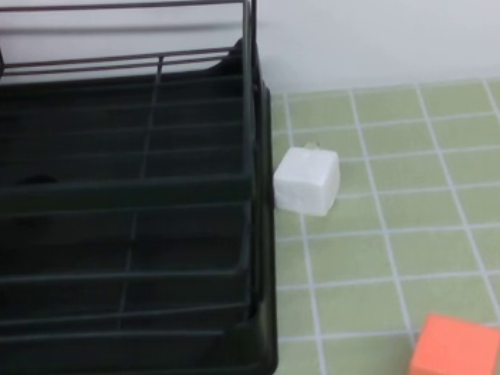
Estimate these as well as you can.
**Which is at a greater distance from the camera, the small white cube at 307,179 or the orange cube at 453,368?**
The small white cube lies farther out.

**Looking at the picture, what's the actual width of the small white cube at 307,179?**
1.8 in

